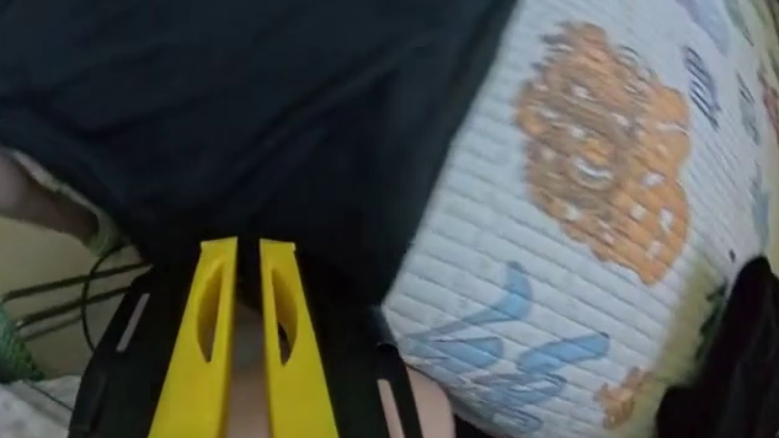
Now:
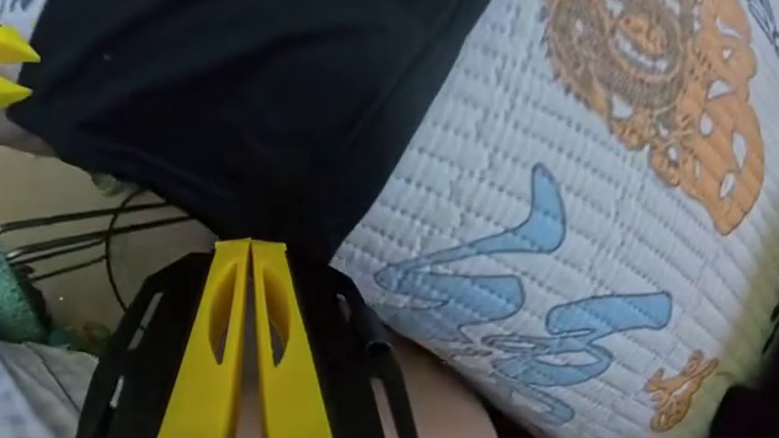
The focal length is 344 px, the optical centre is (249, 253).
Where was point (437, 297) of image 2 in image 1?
[440, 355]
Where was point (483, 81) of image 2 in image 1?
[472, 202]
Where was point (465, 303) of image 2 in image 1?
[461, 358]
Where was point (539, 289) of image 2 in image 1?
[512, 343]
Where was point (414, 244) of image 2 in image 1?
[425, 321]
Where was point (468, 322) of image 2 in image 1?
[462, 370]
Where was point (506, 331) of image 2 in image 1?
[489, 373]
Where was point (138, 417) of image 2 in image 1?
on the gripper
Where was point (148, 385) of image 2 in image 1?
on the gripper
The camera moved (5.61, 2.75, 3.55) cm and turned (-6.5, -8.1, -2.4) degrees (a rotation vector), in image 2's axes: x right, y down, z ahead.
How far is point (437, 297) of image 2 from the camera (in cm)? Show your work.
Same point in image 1: (440, 355)
Lens distortion: too large to triangulate
Depth by eye: about 13.6 cm
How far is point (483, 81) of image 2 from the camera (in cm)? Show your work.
Same point in image 1: (472, 202)
Lens distortion: too large to triangulate
Depth by eye: about 10.6 cm
